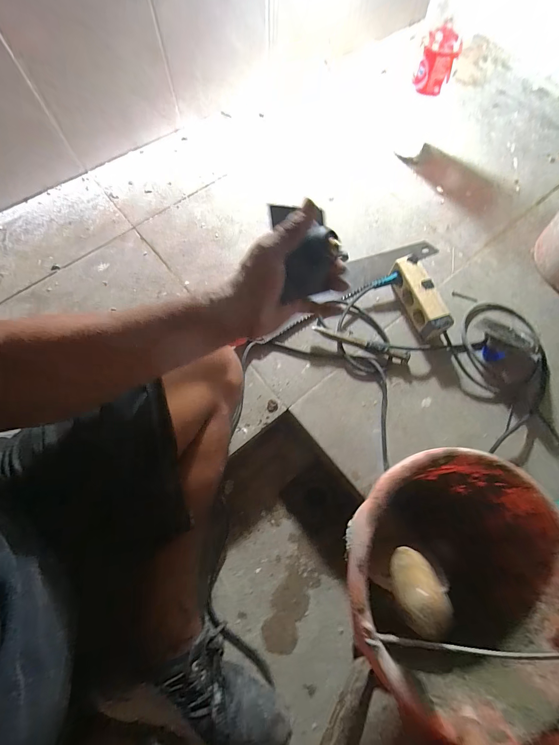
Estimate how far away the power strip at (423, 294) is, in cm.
60.9
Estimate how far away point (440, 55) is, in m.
0.60
